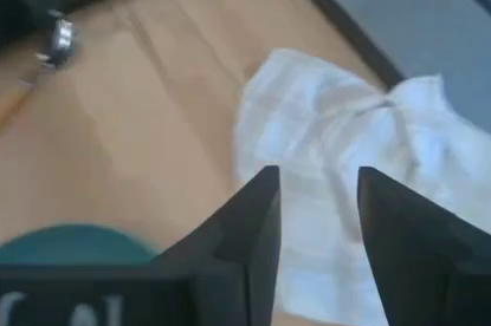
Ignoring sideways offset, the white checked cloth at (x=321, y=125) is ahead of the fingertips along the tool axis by 31.0cm.
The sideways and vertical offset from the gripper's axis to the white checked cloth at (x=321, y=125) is 3.4cm to the right and 9.5cm down.
